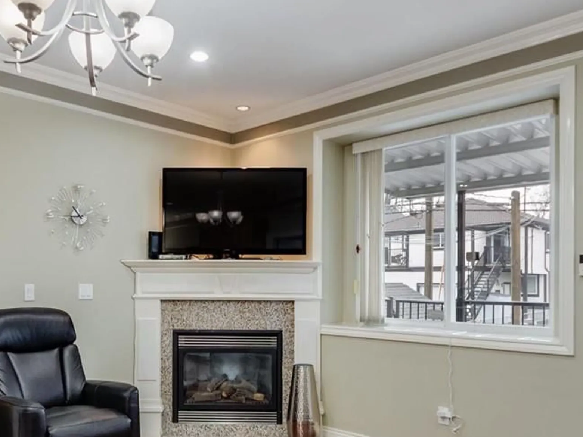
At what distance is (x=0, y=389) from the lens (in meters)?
3.02

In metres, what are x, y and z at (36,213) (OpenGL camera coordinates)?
(-1.73, 0.01, -3.72)

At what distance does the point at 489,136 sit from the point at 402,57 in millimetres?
765

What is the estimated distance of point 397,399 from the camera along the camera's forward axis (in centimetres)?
382

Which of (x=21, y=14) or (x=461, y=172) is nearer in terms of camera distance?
(x=21, y=14)

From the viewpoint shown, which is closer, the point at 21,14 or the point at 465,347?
the point at 21,14

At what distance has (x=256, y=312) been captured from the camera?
4.36 meters

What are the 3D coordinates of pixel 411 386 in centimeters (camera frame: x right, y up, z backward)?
(79, -117, -377)

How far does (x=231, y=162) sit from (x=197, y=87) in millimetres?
999

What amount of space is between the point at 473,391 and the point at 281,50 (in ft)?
7.91

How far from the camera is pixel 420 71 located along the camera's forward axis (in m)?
4.00

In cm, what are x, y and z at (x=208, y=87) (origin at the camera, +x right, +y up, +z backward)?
(-63, 89, -428)

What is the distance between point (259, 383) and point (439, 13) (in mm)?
2777

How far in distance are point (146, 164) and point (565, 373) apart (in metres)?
3.20

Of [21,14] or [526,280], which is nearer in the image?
[21,14]

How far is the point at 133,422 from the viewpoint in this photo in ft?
10.1

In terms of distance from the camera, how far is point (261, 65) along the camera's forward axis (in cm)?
393

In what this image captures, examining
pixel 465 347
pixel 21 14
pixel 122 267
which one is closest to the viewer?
pixel 21 14

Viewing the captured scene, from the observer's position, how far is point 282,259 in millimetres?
4380

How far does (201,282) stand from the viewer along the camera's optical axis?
432 cm

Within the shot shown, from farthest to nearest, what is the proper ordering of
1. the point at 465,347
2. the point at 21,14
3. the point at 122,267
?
1. the point at 122,267
2. the point at 465,347
3. the point at 21,14

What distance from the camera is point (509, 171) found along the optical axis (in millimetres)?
3868

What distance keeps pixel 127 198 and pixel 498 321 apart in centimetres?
277
